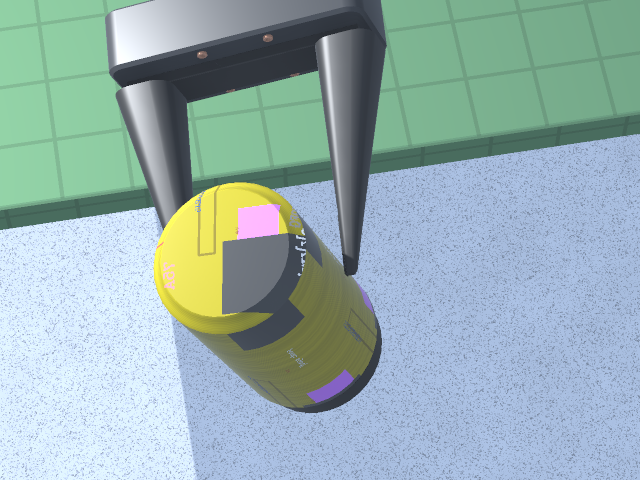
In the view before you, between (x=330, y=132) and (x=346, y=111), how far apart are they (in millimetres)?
12

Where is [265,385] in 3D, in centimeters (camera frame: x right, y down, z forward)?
(-2.6, 6.8, 110.4)

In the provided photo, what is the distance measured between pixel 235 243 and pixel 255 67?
0.135m

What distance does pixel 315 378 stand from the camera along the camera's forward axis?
1101mm

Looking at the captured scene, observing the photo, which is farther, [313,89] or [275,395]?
[313,89]

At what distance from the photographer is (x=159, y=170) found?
1.135 m

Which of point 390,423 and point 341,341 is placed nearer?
point 341,341

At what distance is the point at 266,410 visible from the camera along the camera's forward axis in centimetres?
222.3

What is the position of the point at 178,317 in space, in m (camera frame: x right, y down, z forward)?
(-0.063, 0.034, 1.044)

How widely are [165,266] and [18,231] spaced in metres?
1.286

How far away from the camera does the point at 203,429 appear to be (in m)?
2.214

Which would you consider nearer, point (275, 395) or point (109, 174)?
point (275, 395)

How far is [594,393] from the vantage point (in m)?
2.229

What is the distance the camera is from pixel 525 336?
2257 mm

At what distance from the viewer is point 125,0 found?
62.23 inches

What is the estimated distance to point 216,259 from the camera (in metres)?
1.043

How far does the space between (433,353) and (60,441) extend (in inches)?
14.33
